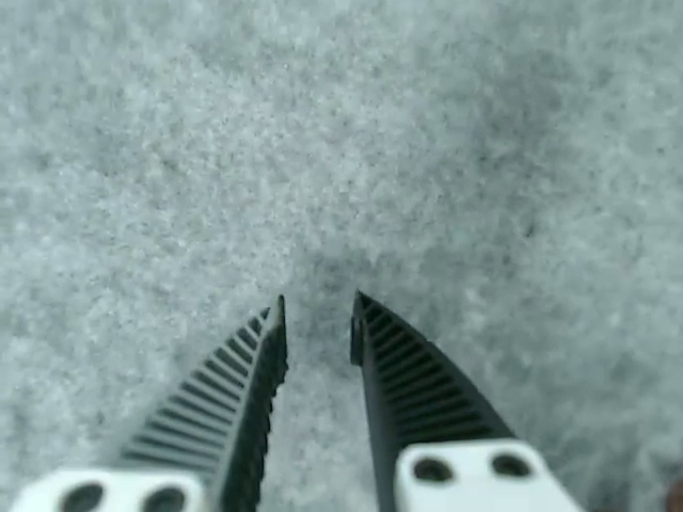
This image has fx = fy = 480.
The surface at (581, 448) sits 0.15 m from the camera.
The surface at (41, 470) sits 0.14 m from the camera.
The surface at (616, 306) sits 0.15 m from the camera.
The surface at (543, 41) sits 0.14 m from the camera.
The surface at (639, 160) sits 0.15 m from the camera.
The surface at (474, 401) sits 0.09 m from the camera.
